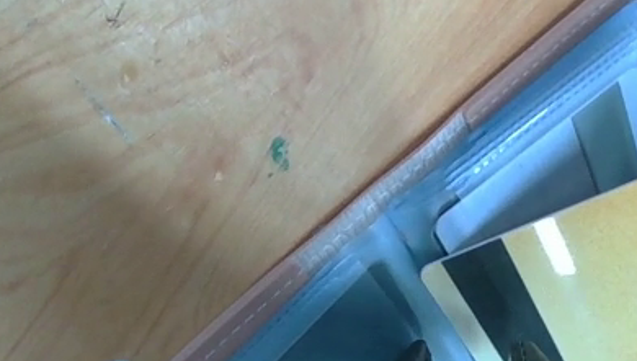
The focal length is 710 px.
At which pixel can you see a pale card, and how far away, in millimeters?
(498, 198), 143 millimeters

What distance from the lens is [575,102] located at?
0.466ft

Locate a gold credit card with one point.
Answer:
(614,293)

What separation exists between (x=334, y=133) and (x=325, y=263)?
0.97 inches

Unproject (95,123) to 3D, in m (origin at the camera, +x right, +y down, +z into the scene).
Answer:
(-0.030, -0.008, 0.109)

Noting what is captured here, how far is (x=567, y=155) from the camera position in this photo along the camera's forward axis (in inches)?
5.72

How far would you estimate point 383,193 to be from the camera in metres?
0.135

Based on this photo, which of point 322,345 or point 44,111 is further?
point 322,345

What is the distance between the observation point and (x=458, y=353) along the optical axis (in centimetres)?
15.4

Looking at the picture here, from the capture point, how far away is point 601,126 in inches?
5.75

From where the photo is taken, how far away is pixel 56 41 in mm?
103

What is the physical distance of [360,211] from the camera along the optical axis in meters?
0.134

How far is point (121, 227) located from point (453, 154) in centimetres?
6.2

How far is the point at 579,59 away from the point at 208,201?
0.262ft

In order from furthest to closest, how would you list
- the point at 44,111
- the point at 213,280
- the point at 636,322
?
the point at 636,322 > the point at 213,280 > the point at 44,111

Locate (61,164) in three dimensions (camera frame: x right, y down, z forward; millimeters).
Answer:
(-35, -2, 108)

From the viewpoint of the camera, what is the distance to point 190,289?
0.124 metres

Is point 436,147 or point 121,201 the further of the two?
point 436,147

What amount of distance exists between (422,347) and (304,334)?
2.3cm
